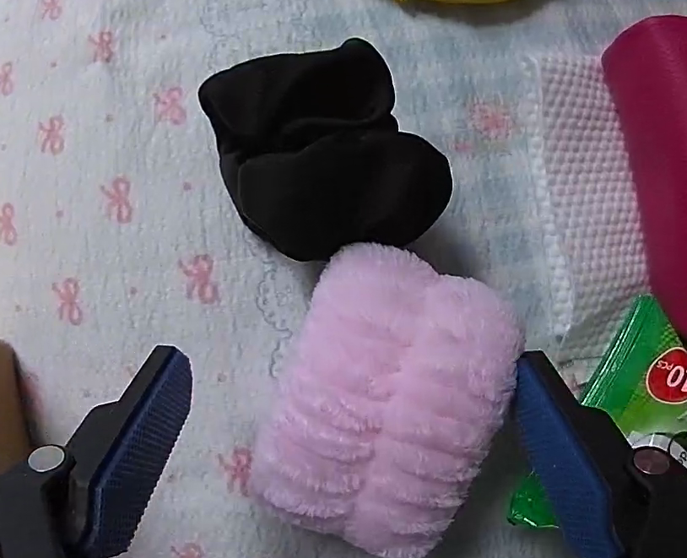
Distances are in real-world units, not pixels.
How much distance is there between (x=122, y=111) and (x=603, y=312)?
6.82 inches

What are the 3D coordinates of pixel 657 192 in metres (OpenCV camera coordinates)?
(0.095, -0.024, 0.136)

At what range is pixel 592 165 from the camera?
15.3 cm

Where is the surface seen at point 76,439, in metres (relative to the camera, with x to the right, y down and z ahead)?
(-0.047, 0.030, 0.081)

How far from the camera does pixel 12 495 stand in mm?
64

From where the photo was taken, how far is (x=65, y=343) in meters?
0.155

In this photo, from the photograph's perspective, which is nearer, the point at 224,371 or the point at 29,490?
the point at 29,490

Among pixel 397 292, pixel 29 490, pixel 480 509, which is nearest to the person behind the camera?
pixel 29 490

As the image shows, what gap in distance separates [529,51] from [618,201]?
61mm

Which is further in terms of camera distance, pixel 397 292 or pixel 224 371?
pixel 224 371

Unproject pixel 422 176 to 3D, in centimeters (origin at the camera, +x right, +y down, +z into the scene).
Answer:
(1.9, -2.5, 12.3)

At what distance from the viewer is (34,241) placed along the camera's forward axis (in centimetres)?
15.8

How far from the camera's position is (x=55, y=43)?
0.167m

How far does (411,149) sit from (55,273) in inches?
4.85

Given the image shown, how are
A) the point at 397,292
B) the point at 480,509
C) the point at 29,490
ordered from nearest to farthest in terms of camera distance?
the point at 29,490, the point at 397,292, the point at 480,509

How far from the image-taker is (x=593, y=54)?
0.539 feet

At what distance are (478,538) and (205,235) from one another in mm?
129

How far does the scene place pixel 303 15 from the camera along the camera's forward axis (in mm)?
167

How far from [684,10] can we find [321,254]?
0.189 m

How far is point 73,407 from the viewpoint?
15.2 cm

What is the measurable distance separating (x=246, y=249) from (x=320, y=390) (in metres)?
0.064

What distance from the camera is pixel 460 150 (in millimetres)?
161

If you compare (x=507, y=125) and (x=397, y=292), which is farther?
(x=507, y=125)
